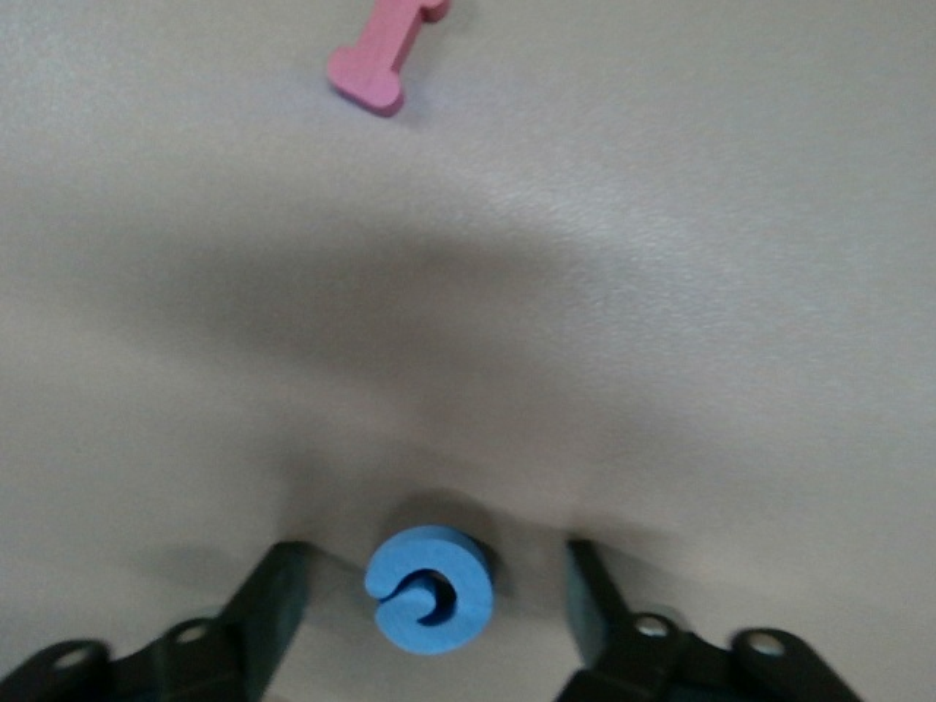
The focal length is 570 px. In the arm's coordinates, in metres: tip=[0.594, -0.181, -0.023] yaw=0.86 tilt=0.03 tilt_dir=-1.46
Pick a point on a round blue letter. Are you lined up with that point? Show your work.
Round blue letter: at (429, 587)
Where the gripper would land: (434, 559)
Error right in the image ≈ 0.001 m
Error up in the image ≈ 0.006 m (measured in the arm's xy plane; from this camera angle, the point appears below the landing spot)
Image right, in the arm's axes = (cos(yaw), sin(yaw)) = (cos(0.86), sin(0.86)) = (0.652, 0.758)
Image up, in the arm's axes = (-sin(yaw), cos(yaw)) = (-0.758, 0.652)
Move = error right * image right + error up * image up = 0.001 * (0.652, 0.758) + 0.006 * (-0.758, 0.652) = (-0.004, 0.005) m
Target = tip + move = (0.594, -0.181) + (-0.004, 0.005) = (0.590, -0.176) m
Length of the move = sqrt((-0.004)^2 + 0.005^2) = 0.006 m
Lined up (within 0.02 m)? 0.006 < 0.02, so yes
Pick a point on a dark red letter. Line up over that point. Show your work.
Dark red letter: at (385, 56)
Where the gripper would land: (434, 559)
Error right in the image ≈ -0.005 m
Error up in the image ≈ 0.129 m
Image right, in the arm's axes = (cos(yaw), sin(yaw)) = (cos(0.86), sin(0.86)) = (0.652, 0.758)
Image up, in the arm's axes = (-sin(yaw), cos(yaw)) = (-0.758, 0.652)
Move = error right * image right + error up * image up = -0.005 * (0.652, 0.758) + 0.129 * (-0.758, 0.652) = (-0.101, 0.080) m
Target = tip + move = (0.594, -0.181) + (-0.101, 0.080) = (0.493, -0.101) m
Length of the move = sqrt((-0.101)^2 + 0.080^2) = 0.129 m
Lined up already (within 0.02 m)? 0.129 >= 0.02, so no
